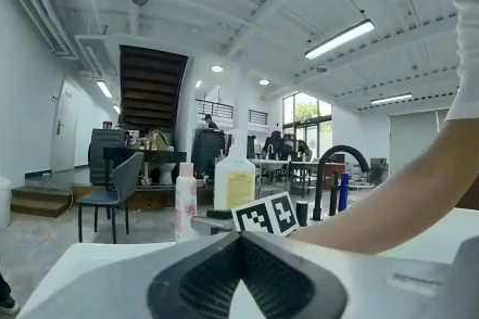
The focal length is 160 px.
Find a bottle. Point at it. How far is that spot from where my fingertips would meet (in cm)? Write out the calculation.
Where the fingertips would meet: pixel (243, 229), depth: about 11.0 cm
Bottle: pixel (234, 183), depth: about 40.1 cm
Forward = object depth - fingertip depth = 40.1 - 11.0 = 29.1 cm
Right of the fingertips: about -0.4 cm
Down from the fingertips: about 2.1 cm
Distance = sqrt(forward^2 + right^2 + down^2) = sqrt(29.1^2 + (-0.4)^2 + 2.1^2) = 29.2 cm
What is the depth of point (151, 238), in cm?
139.4
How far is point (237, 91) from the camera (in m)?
3.02
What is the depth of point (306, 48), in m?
2.59
